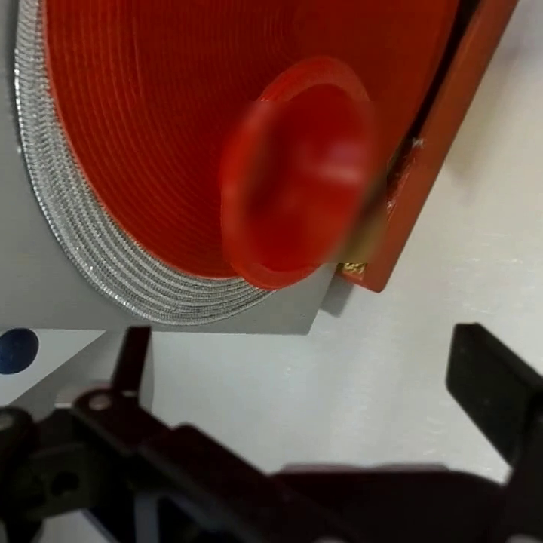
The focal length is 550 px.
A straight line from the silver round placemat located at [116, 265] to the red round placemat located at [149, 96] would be 11.0 centimetres long.
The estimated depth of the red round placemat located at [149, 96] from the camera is 31.4 centimetres.
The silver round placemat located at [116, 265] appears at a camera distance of 36.2 centimetres.
